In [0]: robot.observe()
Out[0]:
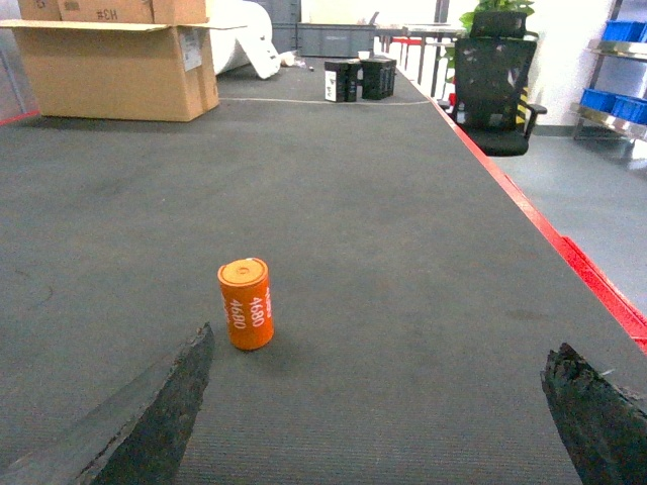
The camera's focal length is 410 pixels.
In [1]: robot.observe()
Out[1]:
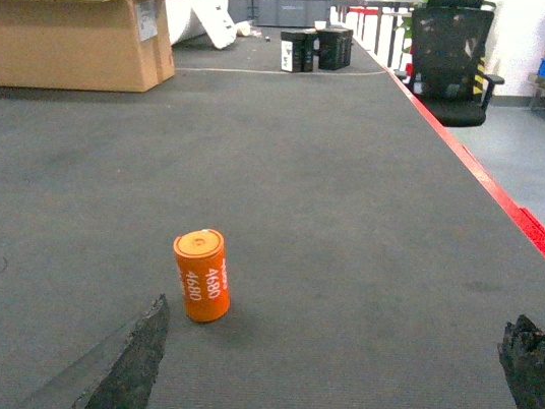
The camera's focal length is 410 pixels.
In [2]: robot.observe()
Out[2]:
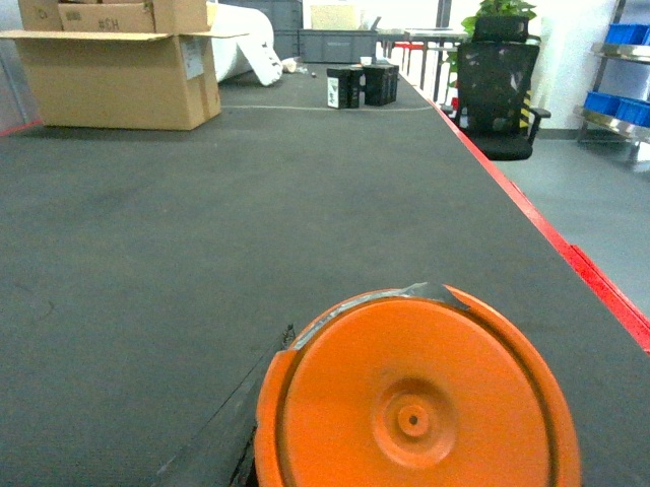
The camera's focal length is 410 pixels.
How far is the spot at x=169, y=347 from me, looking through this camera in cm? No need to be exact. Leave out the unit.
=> 41
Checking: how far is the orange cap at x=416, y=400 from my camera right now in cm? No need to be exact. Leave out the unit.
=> 7
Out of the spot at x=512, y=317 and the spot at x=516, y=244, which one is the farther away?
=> spot at x=516, y=244
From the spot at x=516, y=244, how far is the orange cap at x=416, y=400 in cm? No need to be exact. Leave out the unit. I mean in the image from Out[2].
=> 61
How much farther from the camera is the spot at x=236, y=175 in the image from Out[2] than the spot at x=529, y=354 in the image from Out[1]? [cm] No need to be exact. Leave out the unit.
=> 77
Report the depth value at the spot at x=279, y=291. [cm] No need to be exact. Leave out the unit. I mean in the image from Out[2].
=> 50
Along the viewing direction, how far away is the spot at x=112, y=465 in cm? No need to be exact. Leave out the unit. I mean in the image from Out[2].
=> 31
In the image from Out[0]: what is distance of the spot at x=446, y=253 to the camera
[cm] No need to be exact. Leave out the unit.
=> 57
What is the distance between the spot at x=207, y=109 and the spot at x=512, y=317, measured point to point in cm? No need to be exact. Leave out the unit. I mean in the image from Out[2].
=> 114
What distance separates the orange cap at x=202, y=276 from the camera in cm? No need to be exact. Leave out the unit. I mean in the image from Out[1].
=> 37
